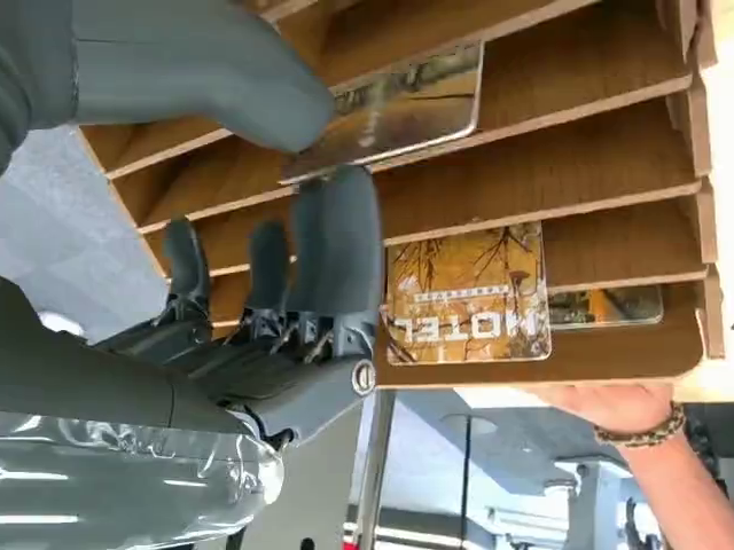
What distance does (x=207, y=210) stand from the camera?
0.193 m

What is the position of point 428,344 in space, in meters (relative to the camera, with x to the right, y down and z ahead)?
(0.020, 0.024, 0.170)

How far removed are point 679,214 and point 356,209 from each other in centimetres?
10.2

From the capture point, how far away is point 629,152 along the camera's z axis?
0.487 feet

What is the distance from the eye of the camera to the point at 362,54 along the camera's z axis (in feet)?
0.491

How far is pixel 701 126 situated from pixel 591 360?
0.253ft

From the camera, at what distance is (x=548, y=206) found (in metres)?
0.148

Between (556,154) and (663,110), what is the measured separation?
1.22 inches

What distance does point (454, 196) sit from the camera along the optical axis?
0.166 meters

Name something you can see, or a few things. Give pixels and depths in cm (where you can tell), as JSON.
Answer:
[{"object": "shiny card", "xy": [410, 103]}, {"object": "box", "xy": [575, 171], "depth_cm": 15.2}]

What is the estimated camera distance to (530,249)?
0.165 m

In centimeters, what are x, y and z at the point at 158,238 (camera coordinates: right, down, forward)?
(-9.2, -1.6, 21.2)

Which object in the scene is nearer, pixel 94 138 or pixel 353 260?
pixel 353 260

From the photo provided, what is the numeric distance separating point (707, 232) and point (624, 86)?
4.5 centimetres

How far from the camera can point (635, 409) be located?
426mm

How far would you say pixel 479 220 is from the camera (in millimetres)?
156
